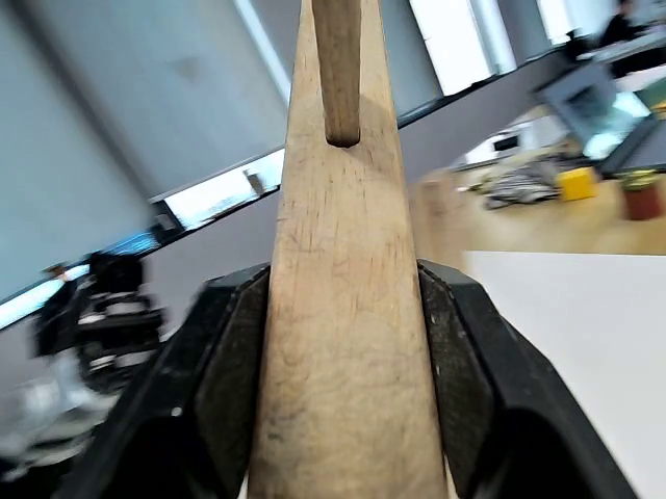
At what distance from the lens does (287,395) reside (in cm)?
7.1

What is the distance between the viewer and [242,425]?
67 mm

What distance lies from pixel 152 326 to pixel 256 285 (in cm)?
22.7

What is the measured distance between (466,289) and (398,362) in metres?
0.023

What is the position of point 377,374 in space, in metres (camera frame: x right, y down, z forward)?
(0.009, 0.026, 0.072)

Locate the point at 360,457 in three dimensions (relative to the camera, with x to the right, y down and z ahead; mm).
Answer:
(5, 41, 65)

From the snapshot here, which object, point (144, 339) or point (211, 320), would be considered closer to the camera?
point (211, 320)

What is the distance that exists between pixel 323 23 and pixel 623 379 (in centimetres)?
35.1

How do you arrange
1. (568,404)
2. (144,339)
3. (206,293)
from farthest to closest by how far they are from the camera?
(144,339) → (206,293) → (568,404)

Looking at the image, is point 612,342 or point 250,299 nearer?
point 250,299

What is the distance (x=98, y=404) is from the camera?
0.243 meters

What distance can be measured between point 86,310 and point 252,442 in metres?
0.247

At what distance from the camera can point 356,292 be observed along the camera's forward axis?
3.25 inches

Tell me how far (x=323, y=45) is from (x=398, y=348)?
0.254 feet

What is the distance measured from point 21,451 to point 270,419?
32.8 cm

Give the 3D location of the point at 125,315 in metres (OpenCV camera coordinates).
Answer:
(-0.170, 0.043, 0.252)

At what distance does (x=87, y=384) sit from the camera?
0.791ft

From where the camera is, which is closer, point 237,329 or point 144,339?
point 237,329

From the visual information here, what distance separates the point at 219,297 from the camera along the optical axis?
0.070 meters

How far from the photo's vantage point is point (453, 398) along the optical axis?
6.3 centimetres

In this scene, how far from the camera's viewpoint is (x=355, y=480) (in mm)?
64

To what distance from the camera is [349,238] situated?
0.299 feet

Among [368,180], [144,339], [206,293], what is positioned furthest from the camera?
[144,339]
